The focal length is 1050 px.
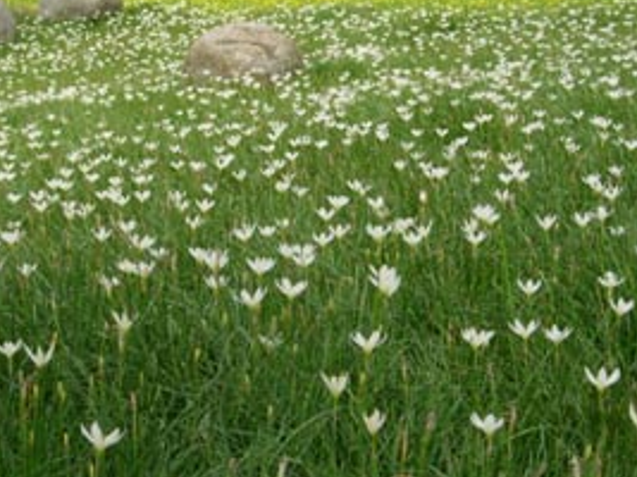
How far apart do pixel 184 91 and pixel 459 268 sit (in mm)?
7396

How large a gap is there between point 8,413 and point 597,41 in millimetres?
11682

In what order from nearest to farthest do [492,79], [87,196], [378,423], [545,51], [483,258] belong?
[378,423] < [483,258] < [87,196] < [492,79] < [545,51]

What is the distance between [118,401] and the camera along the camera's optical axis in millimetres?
2551

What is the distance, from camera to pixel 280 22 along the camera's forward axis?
60.8 ft

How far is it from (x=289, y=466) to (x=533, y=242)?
1.99m

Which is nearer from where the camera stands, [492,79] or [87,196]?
[87,196]

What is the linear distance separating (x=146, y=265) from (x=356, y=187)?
169 centimetres

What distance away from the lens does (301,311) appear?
3292 millimetres

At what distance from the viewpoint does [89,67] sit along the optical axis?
49.5 ft

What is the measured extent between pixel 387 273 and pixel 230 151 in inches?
165

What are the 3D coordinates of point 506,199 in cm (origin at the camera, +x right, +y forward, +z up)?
(78, 461, 16)

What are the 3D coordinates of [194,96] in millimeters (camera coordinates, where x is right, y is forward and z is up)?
(-1232, 10439, 1392)

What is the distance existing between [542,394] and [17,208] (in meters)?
3.39

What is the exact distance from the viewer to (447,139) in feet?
23.0

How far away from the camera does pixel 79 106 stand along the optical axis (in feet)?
34.8

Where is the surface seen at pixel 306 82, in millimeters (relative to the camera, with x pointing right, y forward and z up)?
(-147, 11121, 1598)

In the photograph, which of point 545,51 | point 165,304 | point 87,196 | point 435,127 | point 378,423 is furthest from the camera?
point 545,51

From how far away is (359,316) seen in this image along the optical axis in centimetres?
323

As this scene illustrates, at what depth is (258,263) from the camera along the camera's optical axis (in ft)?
10.5

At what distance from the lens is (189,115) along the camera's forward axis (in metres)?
9.03

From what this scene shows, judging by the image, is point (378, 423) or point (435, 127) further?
point (435, 127)

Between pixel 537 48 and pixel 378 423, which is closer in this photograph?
pixel 378 423
